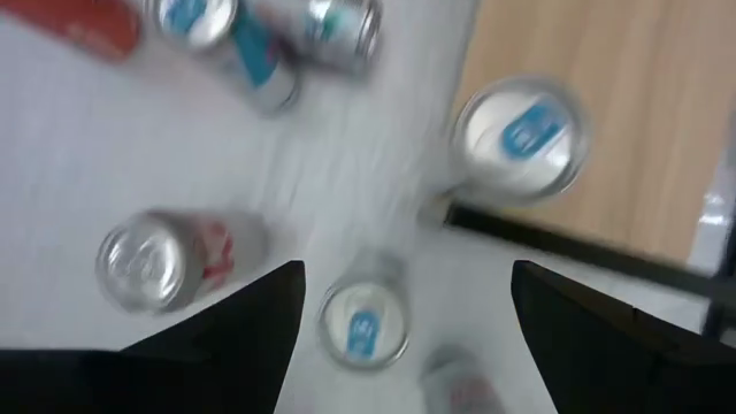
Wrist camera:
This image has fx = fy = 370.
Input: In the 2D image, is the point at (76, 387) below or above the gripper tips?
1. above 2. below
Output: 2
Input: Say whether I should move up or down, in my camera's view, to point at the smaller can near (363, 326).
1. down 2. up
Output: 1
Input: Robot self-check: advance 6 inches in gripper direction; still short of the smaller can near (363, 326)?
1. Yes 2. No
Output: 2
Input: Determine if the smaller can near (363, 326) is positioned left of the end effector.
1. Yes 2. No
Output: 1
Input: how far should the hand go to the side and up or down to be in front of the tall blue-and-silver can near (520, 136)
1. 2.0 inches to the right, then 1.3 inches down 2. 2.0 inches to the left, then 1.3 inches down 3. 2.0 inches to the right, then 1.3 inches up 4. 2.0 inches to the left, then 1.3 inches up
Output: 3
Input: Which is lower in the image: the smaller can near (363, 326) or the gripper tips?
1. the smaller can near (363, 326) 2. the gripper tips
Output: 1
